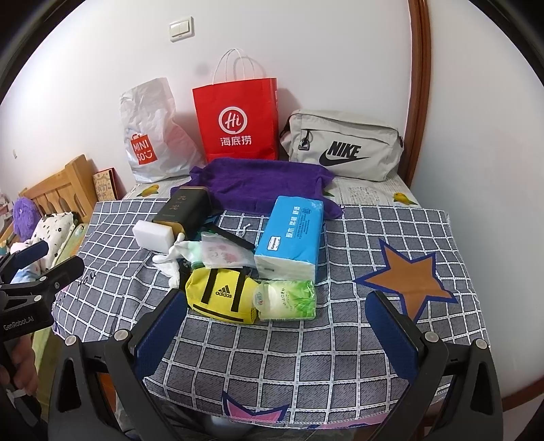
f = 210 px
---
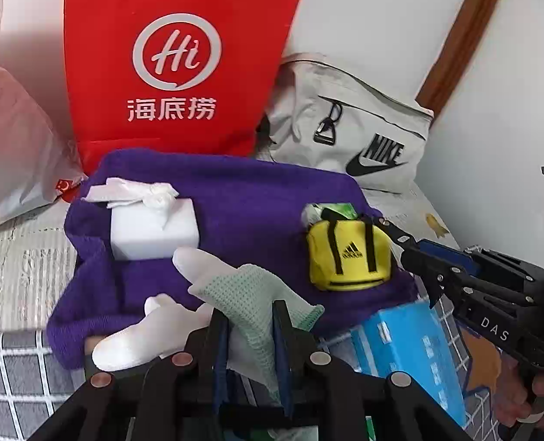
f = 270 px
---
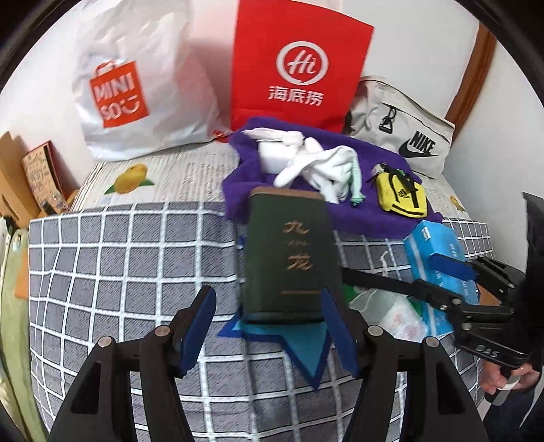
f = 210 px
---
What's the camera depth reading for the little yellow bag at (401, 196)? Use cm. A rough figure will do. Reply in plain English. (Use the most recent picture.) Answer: About 30 cm.
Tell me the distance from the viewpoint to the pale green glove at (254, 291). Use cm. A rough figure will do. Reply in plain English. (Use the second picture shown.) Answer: That's 11 cm.
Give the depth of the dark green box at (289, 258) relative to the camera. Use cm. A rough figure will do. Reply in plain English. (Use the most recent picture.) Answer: Roughly 16 cm from the viewpoint.
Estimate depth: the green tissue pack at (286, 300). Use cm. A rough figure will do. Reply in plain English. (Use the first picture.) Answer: 27 cm or so.
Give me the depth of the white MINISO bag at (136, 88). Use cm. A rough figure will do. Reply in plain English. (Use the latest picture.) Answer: 18 cm from the camera.
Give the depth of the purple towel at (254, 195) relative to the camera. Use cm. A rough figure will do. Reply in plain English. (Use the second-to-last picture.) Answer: It's about 33 cm away.
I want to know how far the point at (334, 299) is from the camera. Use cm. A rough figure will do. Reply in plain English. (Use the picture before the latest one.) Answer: Estimated at 26 cm.
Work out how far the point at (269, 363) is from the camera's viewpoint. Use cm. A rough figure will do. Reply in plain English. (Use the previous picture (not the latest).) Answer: I'd say 10 cm.
